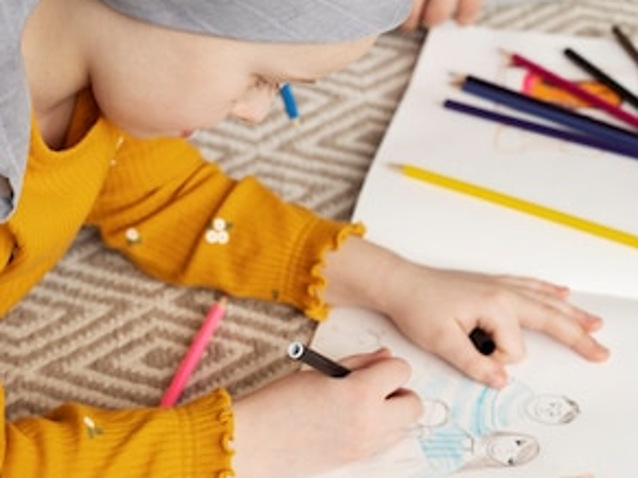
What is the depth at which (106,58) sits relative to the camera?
0.93 m

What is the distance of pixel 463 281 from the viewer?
1.10 m

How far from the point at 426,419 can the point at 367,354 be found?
2.2 inches

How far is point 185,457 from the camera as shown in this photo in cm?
98

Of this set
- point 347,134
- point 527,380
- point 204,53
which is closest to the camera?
point 204,53

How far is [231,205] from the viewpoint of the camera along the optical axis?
1167mm

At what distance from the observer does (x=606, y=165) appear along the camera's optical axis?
4.16 feet

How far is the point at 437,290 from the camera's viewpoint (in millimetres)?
1097

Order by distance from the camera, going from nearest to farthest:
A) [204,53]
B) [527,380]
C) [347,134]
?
1. [204,53]
2. [527,380]
3. [347,134]

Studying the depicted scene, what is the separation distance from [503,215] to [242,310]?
20 cm

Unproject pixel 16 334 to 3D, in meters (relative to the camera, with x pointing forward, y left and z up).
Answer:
(1.16, 0.21, -0.07)

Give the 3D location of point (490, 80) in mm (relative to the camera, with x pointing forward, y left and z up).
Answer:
(1369, -139, 129)

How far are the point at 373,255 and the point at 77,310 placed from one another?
218mm

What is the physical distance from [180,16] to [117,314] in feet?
1.11

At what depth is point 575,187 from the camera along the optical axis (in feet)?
4.08

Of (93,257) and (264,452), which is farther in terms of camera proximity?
(93,257)

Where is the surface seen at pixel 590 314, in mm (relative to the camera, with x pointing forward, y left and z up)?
(1129, -181, -50)

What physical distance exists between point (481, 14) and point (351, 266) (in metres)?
0.42

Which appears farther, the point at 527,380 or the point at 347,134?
the point at 347,134

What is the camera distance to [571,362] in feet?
3.58

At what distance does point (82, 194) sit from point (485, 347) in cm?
28

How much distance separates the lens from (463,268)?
1179mm
